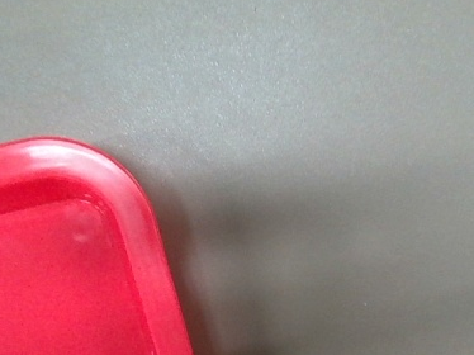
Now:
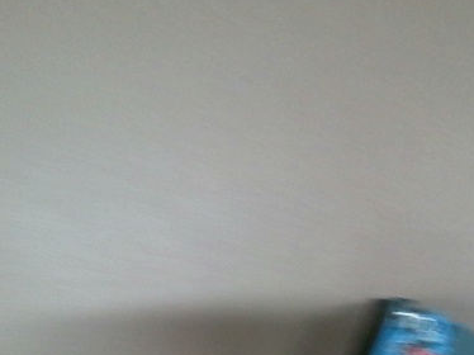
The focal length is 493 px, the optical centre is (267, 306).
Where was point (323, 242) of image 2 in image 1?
out of view
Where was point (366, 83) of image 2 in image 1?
out of view
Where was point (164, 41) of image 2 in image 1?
out of view
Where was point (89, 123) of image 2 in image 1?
out of view
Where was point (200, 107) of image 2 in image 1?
out of view
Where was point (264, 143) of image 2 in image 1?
out of view
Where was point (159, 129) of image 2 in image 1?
out of view
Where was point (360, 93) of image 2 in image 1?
out of view
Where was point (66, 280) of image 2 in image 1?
out of view
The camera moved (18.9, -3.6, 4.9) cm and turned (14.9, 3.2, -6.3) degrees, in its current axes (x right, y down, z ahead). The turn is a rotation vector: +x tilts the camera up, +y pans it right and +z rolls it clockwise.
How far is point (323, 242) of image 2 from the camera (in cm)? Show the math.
Match in image 1: out of view, so can't triangulate
Depth ~ 19.7 cm
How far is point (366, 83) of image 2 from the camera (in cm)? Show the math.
Match in image 1: out of view, so can't triangulate
Depth ~ 19.5 cm
